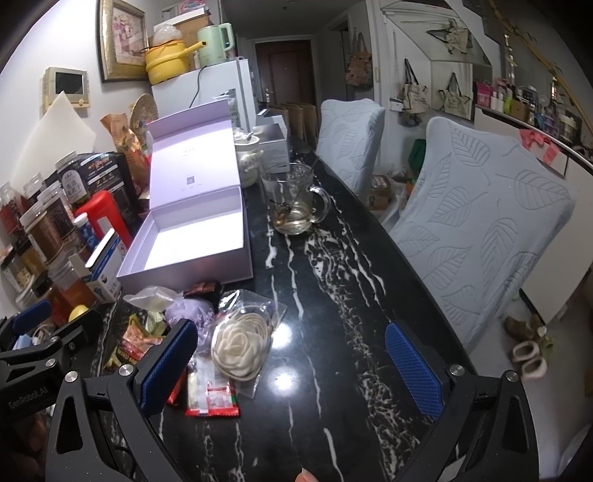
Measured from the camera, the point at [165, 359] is 7.5 cm away.
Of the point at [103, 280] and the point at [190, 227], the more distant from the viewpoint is the point at [190, 227].
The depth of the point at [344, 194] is 51.5 cm.
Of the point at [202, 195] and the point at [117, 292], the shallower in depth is the point at [117, 292].
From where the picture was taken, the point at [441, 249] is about 46.8 cm away.
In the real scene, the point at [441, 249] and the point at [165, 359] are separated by 57.3 cm, point to point.
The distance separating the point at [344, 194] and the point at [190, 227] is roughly 36.0 cm.
